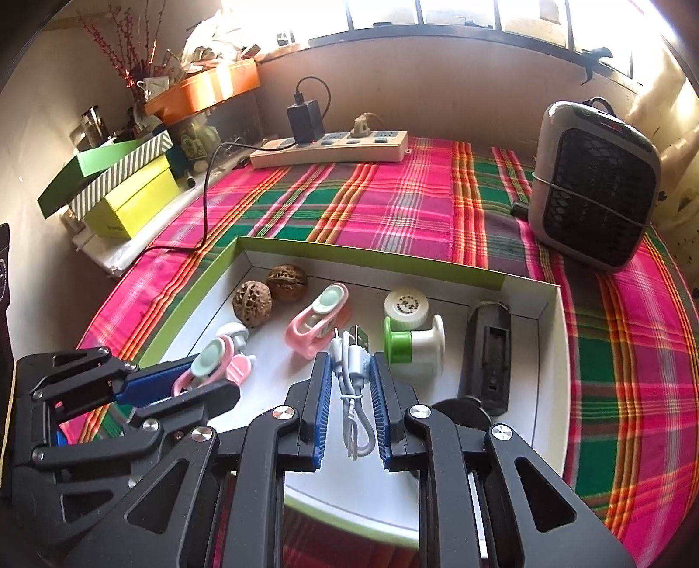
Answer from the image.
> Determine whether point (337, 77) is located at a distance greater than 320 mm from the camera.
Yes.
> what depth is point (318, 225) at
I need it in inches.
About 9.9 in.
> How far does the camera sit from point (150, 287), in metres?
About 0.245 m.
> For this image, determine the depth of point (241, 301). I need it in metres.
About 0.167 m.
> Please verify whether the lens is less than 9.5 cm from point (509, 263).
No.
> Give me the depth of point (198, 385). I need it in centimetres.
About 11.1 cm.
